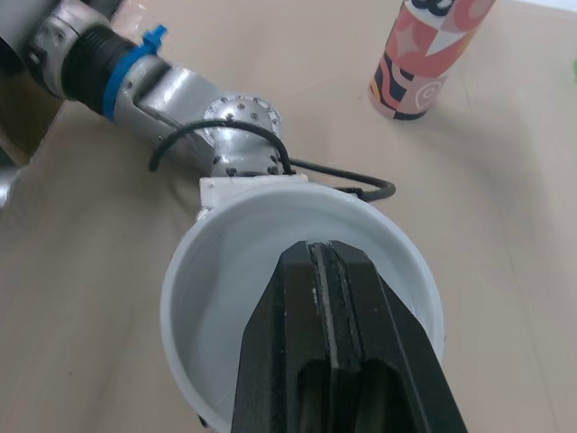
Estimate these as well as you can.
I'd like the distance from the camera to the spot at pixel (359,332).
Approx. 2.3 inches

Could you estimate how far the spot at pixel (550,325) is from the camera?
Approx. 9.8 inches

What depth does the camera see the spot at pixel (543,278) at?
Approx. 10.6 inches

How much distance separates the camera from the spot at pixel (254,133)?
Approx. 8.8 inches

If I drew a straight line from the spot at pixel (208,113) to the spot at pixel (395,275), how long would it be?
Approx. 7.1 inches

